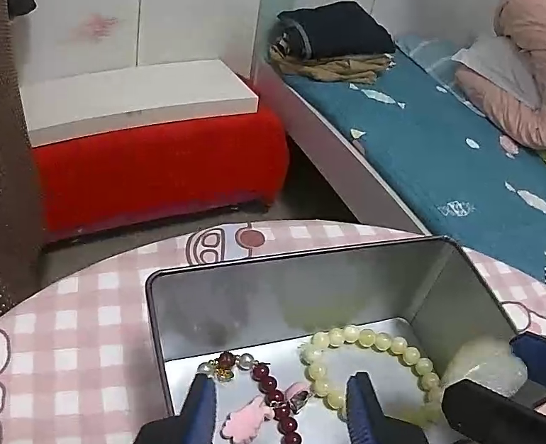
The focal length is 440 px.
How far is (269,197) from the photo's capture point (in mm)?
1370

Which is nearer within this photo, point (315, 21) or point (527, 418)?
point (527, 418)

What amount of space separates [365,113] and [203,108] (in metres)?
0.419

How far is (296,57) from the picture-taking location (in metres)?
1.211

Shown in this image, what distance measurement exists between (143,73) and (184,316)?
47.19 inches

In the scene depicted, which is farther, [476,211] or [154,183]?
[154,183]

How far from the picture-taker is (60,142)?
3.201 feet

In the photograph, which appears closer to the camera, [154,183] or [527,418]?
[527,418]

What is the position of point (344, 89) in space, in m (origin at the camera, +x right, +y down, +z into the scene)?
(0.201, -0.383, 1.207)

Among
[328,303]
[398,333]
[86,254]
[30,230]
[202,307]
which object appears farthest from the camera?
[86,254]

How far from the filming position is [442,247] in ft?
0.671

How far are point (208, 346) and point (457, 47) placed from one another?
5.839ft

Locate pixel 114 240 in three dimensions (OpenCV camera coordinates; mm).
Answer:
(-448, 44, 1188)

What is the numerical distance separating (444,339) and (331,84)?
3.646ft

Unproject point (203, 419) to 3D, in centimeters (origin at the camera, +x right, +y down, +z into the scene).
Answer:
(-1.7, 4.8, 9.9)

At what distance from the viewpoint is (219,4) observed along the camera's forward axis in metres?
1.245

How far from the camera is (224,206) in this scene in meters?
1.382

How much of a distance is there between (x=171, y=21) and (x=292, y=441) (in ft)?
4.269

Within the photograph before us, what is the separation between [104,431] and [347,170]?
92.8 cm

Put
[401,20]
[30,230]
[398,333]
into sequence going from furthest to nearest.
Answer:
[401,20] → [30,230] → [398,333]

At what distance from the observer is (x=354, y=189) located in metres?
1.024

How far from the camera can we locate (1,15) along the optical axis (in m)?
0.667

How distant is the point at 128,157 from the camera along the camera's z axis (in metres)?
1.047
